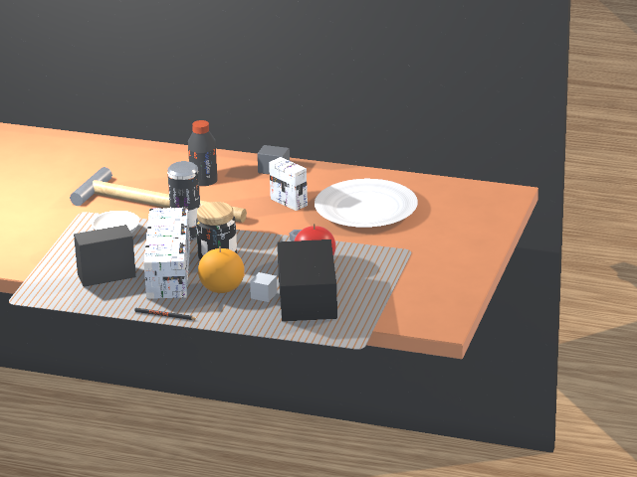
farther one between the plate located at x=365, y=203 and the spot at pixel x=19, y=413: spot at pixel x=19, y=413
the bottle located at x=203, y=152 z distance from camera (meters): 3.8
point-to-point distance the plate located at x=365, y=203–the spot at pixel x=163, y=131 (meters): 0.6
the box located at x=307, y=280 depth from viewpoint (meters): 3.4
